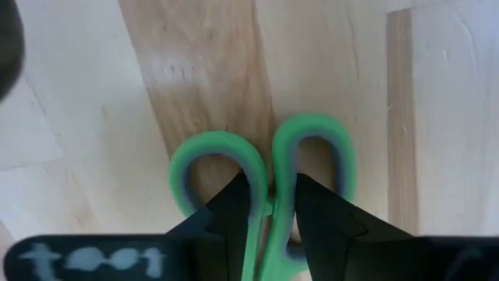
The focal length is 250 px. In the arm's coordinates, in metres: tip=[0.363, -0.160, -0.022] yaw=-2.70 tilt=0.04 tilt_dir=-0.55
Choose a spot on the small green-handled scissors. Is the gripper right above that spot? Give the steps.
Small green-handled scissors: at (283, 176)
Going straight down, the gripper lands at: (274, 187)
Gap right in the image ≈ 0.001 m
Gap up in the image ≈ 0.016 m
Image right, in the arm's axes = (cos(yaw), sin(yaw)) = (cos(-2.70), sin(-2.70)) = (-0.904, -0.427)
Image up, in the arm's axes = (-sin(yaw), cos(yaw)) = (0.427, -0.904)
Move = gap right × image right + gap up × image up = 0.001 × (-0.904, -0.427) + 0.016 × (0.427, -0.904) = (0.006, -0.015) m
New position = tip + move = (0.363, -0.160) + (0.006, -0.015) = (0.369, -0.175) m
Length of the move = √(0.006² + (-0.015)²) = 0.016 m
Lined up (within 0.02 m)? 0.016 < 0.02, so yes
